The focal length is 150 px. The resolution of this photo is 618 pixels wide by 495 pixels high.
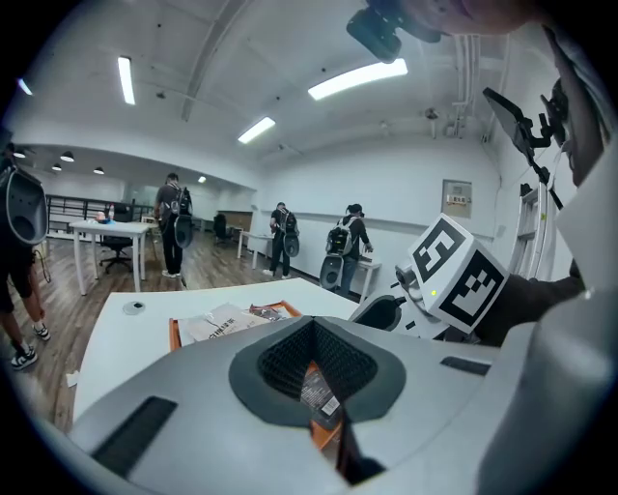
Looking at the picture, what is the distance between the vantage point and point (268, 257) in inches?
164.39

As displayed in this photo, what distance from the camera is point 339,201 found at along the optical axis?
2.789 m

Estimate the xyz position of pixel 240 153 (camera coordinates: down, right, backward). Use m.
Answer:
(-2.690, -2.079, -3.627)

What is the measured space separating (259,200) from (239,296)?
454.6 cm

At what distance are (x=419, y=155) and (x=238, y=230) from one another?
5561 millimetres

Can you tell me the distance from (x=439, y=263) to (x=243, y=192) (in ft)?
19.109

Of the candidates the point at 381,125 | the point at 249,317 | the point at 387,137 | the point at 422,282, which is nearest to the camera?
the point at 422,282

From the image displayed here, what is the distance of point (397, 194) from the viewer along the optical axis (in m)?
2.127

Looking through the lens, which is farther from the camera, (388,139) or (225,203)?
(225,203)

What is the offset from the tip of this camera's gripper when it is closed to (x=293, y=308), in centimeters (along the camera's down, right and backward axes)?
(8.9, -4.9, -19.7)

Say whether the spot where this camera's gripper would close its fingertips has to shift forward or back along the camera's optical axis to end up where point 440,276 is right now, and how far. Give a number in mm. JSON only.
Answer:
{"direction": "back", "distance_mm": 22}

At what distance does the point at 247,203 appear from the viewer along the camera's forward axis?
4.784 metres

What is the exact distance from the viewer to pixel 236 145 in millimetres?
3444

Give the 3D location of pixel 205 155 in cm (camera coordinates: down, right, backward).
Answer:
(-235.6, -279.7, -296.8)

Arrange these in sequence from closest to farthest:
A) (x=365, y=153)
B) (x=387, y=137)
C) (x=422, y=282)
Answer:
(x=422, y=282) → (x=387, y=137) → (x=365, y=153)

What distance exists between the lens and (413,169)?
193.0 centimetres

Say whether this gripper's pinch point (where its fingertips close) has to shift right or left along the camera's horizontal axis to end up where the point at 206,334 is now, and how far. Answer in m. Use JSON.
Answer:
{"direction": "left", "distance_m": 0.158}

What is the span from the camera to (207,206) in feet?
16.225

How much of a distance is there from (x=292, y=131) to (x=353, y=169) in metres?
1.686

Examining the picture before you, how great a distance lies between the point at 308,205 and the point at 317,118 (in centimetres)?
183.6

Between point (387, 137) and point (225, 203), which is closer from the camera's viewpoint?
point (387, 137)

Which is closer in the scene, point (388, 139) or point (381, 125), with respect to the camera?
point (381, 125)

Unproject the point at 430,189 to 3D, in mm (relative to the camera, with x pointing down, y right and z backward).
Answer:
(-858, 1820, -1800)

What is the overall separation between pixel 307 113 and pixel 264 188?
104.14 inches

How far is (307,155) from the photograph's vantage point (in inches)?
129.95

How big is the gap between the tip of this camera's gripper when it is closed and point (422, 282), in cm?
9.0

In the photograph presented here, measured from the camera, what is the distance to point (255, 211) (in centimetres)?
456.6
